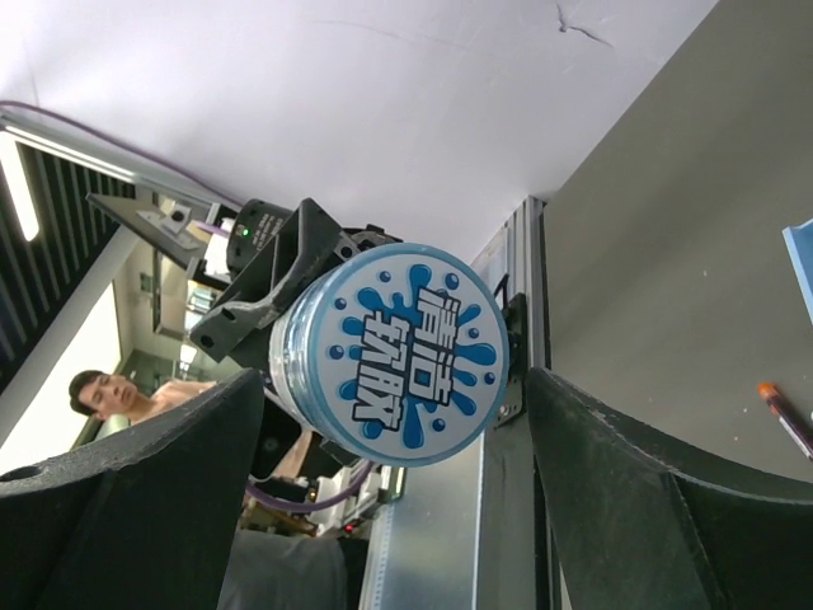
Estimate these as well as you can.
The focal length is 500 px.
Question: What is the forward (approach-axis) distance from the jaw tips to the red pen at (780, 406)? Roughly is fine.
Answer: 3 inches.

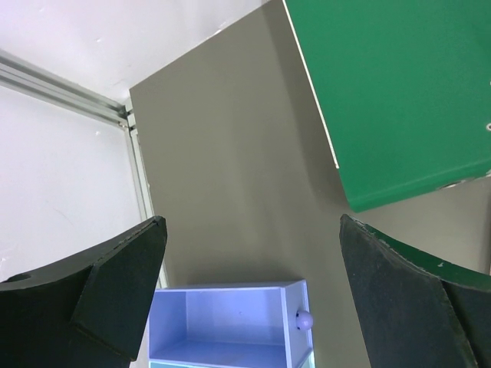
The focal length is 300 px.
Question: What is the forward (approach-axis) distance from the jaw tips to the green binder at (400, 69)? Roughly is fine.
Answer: 6 inches.

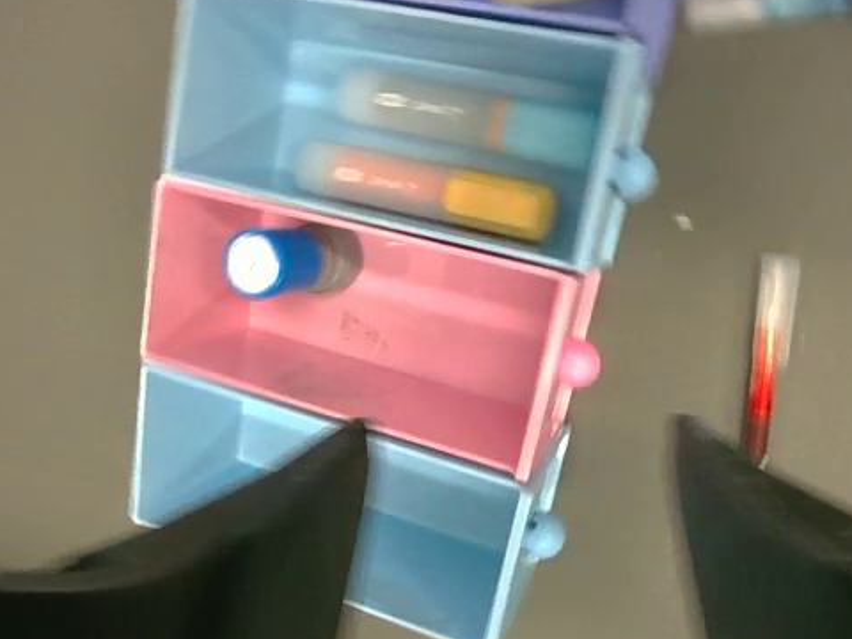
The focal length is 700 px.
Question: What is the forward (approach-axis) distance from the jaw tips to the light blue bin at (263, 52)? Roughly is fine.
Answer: 8 inches.

